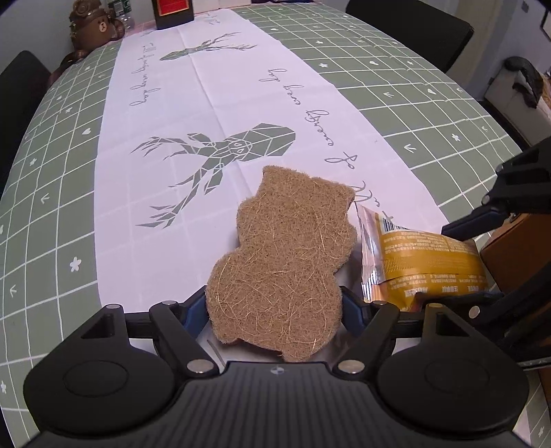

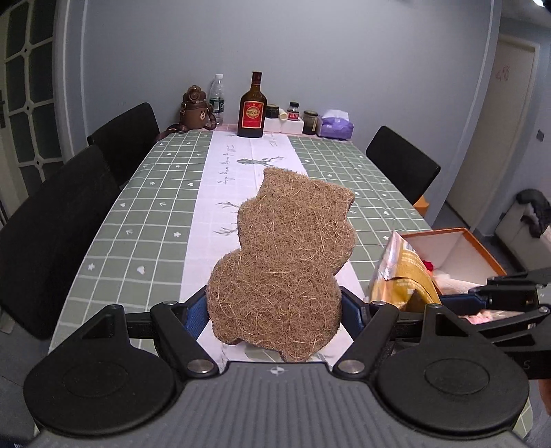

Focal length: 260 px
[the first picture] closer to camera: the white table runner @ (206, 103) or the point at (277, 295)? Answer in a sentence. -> Depth-wise, of the white table runner @ (206, 103) and the point at (277, 295), the nearer is the point at (277, 295).
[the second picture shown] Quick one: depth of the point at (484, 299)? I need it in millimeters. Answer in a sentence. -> From the lens, the point at (484, 299) is about 145 millimeters away.
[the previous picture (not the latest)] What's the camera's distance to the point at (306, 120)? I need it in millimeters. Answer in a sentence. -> The camera sees the point at (306, 120) at a depth of 246 millimeters.
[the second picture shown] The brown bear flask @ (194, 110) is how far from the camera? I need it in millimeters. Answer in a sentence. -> The distance between the camera and the brown bear flask @ (194, 110) comes out to 884 millimeters.
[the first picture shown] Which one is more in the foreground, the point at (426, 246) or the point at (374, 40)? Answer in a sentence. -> Of the point at (426, 246) and the point at (374, 40), the camera is closer to the point at (426, 246).
